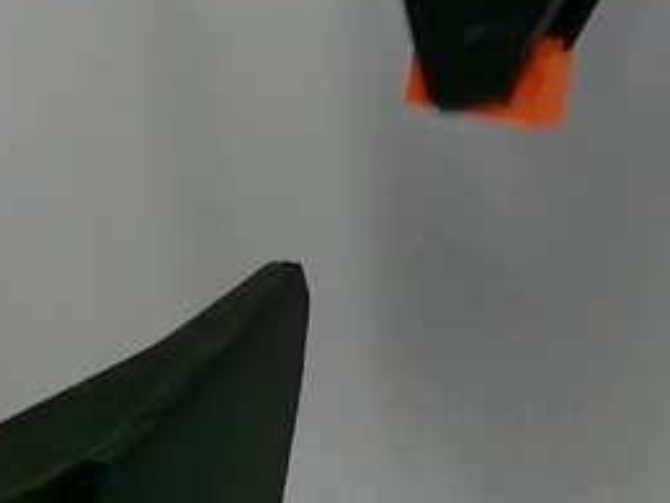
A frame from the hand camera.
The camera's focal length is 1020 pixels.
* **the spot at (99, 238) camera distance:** 34.6 cm.
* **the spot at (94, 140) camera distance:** 34.8 cm.
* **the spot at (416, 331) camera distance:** 31.0 cm.
